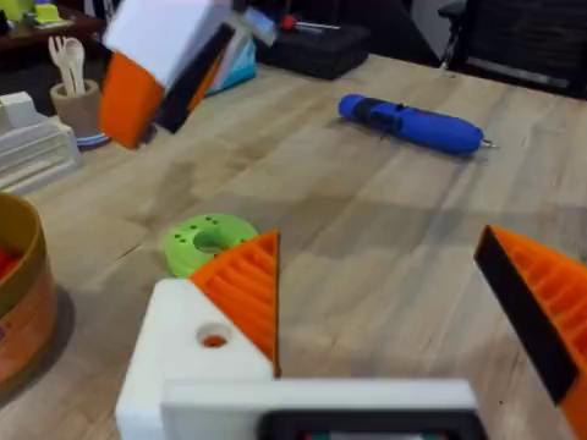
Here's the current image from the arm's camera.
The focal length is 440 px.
Please tell me the depth of the blue screwdriver @ (409, 125) as seen from the camera. Spell it out.
=> sixty-one centimetres
How far into the scene is the surface at (247, 135), counting from the camera? Spell it out.
=> sixty-three centimetres
Say the depth of the surface at (471, 298). Spell it out.
=> forty centimetres
I want to know how far the surface at (247, 135) is from the blue screwdriver @ (409, 125). Spell it out.
=> twenty-two centimetres
